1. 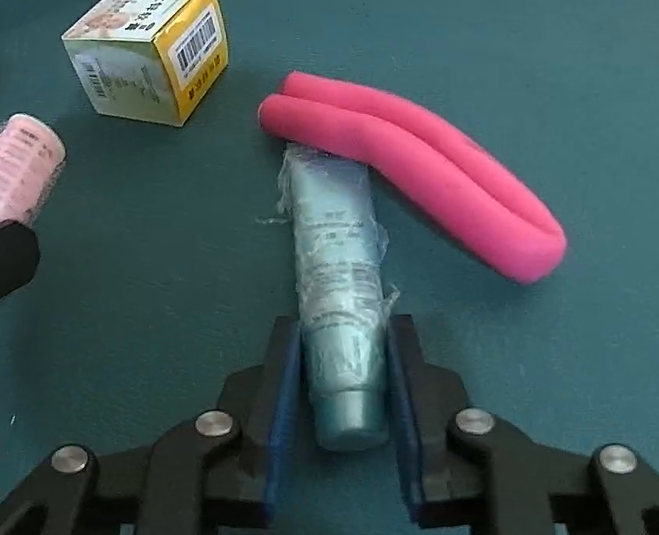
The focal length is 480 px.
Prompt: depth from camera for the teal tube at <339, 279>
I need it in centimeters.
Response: 12.9 cm

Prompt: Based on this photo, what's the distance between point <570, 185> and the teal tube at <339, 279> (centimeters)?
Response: 9.3 cm

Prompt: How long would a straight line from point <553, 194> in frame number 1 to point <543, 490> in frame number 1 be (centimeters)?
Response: 11.7 cm

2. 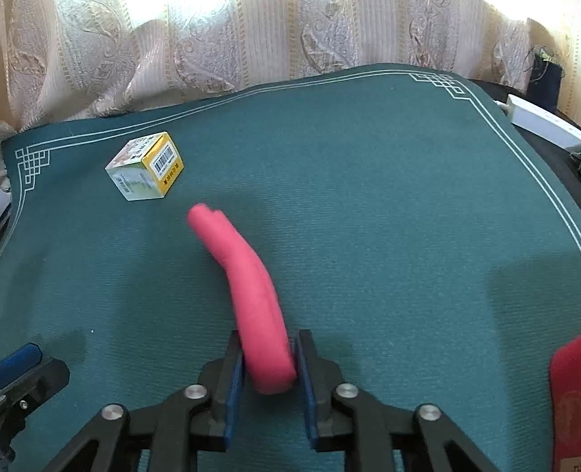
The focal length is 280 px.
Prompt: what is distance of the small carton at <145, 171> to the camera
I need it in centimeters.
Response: 20.3 cm

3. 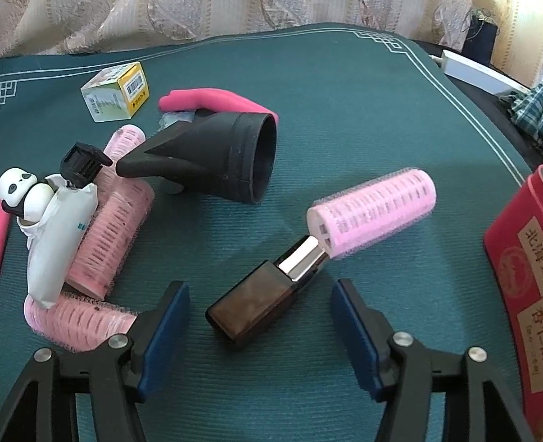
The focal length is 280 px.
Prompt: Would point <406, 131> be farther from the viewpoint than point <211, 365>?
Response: Yes

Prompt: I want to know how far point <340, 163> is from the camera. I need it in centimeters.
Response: 17.9 cm

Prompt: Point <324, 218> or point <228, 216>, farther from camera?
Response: Point <228, 216>

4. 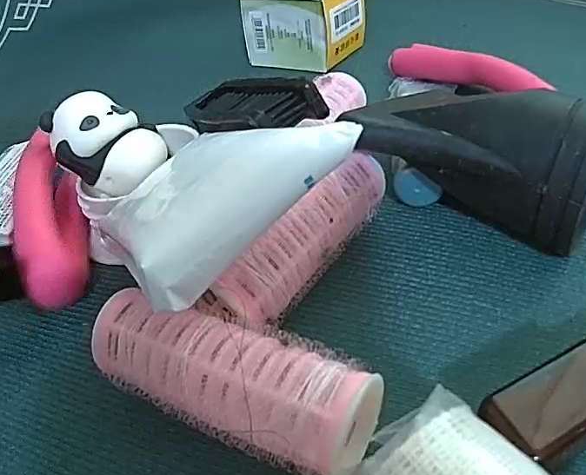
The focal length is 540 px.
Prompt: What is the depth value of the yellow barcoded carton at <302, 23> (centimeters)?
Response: 26.5 cm

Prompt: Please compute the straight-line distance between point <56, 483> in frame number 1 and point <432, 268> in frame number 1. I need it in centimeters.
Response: 11.6 cm

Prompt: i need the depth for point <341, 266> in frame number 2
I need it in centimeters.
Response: 15.2 cm

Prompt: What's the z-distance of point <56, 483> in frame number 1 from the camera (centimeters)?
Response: 6.5 cm

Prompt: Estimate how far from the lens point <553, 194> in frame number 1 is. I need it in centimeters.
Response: 15.4 cm

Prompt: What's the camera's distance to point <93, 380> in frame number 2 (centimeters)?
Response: 12.4 cm

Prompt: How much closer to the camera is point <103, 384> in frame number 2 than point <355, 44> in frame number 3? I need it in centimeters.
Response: 18.8 cm

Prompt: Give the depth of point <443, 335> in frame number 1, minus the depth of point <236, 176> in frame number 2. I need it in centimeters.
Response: -9.1 cm

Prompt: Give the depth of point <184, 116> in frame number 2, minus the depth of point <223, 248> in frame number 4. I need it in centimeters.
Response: 23.5 cm

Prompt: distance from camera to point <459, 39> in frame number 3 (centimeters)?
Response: 37.4 cm

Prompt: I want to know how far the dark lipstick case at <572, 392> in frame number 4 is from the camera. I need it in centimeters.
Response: 10.0 cm

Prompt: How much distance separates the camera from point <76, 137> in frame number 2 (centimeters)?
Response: 34.7 cm

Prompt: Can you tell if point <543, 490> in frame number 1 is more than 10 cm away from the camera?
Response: No

